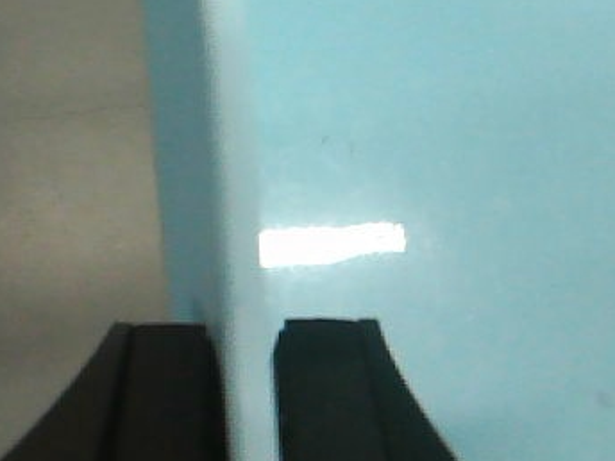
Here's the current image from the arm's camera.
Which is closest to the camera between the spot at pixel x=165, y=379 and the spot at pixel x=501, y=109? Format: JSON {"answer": "spot at pixel x=165, y=379"}
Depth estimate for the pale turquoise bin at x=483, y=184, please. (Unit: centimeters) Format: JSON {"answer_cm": 21.1}
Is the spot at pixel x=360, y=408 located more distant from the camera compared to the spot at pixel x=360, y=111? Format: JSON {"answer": false}
